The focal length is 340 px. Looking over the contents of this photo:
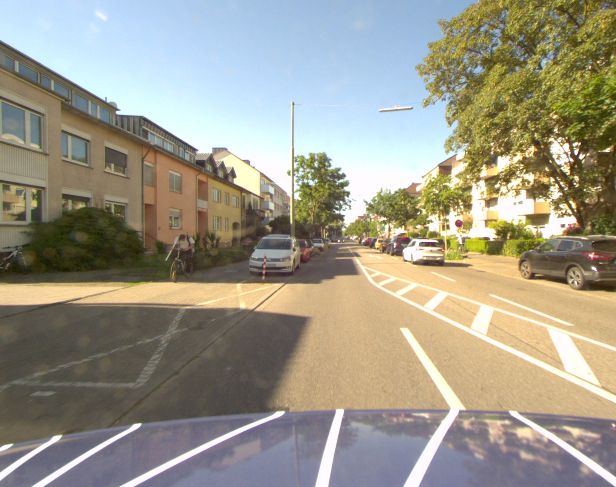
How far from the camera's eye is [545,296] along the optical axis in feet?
30.0

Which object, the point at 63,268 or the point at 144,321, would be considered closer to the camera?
the point at 144,321

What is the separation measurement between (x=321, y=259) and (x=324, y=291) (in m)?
13.9

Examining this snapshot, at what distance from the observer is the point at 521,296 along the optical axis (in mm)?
9144

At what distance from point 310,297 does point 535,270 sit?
8166mm

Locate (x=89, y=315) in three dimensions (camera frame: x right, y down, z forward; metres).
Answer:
(-4.47, 1.49, 7.56)

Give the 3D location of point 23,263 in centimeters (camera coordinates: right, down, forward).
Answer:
(-1030, 72, 1356)

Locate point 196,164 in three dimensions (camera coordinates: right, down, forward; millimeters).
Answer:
(-11199, -8218, 36391)

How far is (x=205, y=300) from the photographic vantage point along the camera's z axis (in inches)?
364

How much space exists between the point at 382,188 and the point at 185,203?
3375 cm

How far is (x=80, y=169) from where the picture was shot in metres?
18.8

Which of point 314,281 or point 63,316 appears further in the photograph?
point 314,281

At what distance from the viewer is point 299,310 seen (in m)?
8.03

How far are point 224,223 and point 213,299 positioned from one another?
3127cm

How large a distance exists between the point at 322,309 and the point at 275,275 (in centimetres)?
725

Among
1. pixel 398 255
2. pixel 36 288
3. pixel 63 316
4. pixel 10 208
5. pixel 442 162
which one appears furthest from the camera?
pixel 442 162

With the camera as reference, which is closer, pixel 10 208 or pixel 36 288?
pixel 36 288

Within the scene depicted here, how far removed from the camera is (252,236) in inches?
1827

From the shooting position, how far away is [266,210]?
202ft

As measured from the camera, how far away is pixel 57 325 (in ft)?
22.3

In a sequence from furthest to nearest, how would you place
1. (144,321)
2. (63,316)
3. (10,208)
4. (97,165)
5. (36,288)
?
(97,165) > (10,208) > (36,288) > (63,316) > (144,321)

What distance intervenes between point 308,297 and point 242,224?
3811 centimetres

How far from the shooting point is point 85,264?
49.2 feet
